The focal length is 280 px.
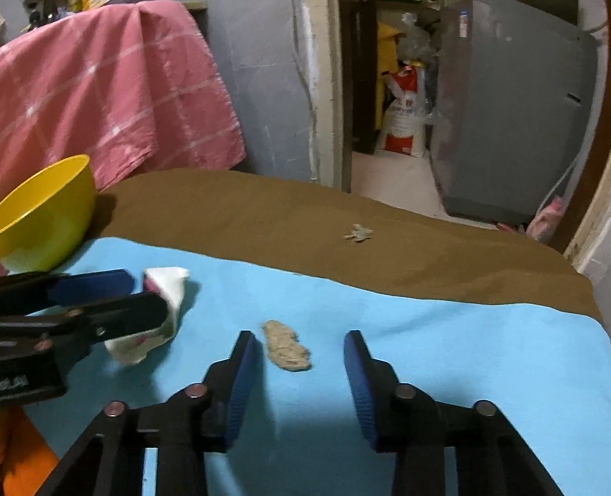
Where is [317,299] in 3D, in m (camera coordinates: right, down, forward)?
(0.005, 0.023, 0.126)

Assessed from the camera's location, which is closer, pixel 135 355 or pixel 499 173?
pixel 135 355

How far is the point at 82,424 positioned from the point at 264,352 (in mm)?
110

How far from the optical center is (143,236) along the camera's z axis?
17.5cm

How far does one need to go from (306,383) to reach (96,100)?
1.320ft

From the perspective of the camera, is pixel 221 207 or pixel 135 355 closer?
pixel 135 355

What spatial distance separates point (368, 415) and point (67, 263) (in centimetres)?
24.6

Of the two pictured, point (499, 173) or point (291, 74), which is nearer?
point (291, 74)

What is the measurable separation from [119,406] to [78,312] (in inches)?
1.77

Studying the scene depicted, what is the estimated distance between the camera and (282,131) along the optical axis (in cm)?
55.8

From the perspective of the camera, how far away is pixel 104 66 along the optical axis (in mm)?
238

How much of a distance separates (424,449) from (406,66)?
1474mm

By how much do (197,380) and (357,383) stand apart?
7.1 cm

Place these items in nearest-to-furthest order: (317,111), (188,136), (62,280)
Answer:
1. (62,280)
2. (188,136)
3. (317,111)

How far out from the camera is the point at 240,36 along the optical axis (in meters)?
0.424

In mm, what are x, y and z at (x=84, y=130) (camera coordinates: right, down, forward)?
(-281, -160, 251)

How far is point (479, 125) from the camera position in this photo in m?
0.696

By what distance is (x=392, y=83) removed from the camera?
1.142 m

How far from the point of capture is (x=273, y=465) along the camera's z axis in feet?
0.267

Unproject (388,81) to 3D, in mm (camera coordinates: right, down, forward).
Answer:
(412, -826, 1154)

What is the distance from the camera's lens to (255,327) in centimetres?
12.3

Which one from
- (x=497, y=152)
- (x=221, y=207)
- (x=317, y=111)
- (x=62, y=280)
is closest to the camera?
(x=62, y=280)

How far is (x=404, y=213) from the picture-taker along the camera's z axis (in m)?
0.166
